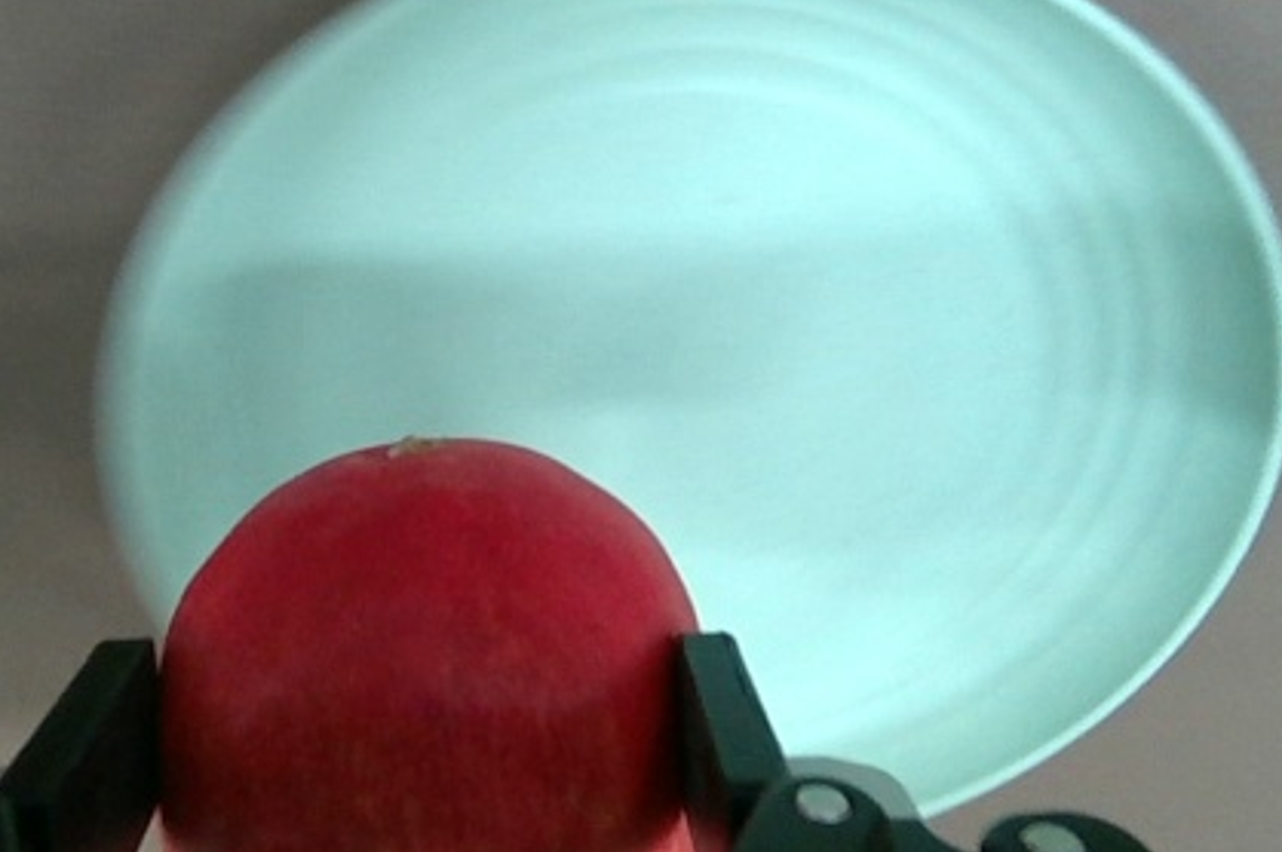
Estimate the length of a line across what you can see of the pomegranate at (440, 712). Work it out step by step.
True size ~ 6.2 cm
Edge pixels: (164, 712), (679, 712)
Size in pixels = 679 - 164 = 515 px
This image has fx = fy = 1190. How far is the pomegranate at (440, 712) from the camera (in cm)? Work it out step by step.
Depth = focal length * true size / size in pixels = 1190 * 6.2 / 515 = 14.3 cm
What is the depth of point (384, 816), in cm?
12.7
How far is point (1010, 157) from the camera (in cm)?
22.4
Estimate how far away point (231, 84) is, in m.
0.23
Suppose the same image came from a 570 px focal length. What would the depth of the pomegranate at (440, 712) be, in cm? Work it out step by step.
Depth = focal length * true size / size in pixels = 570 * 6.2 / 515 = 6.9 cm
